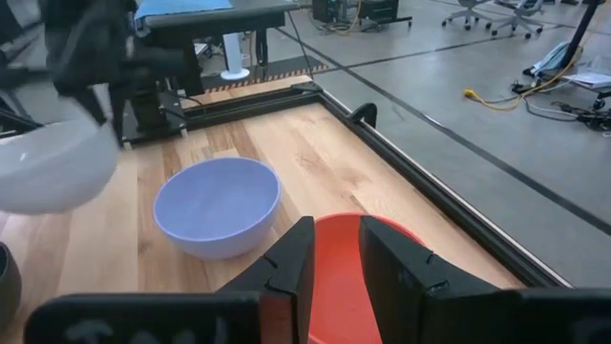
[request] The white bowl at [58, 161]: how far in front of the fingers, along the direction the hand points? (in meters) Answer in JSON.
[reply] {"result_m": 0.161}
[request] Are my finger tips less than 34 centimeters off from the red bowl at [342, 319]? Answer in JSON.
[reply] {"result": true}
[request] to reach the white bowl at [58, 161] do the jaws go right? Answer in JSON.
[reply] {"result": false}
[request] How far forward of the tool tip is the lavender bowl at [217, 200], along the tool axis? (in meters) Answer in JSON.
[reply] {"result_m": 0.298}
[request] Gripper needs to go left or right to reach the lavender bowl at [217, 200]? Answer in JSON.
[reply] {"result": "left"}
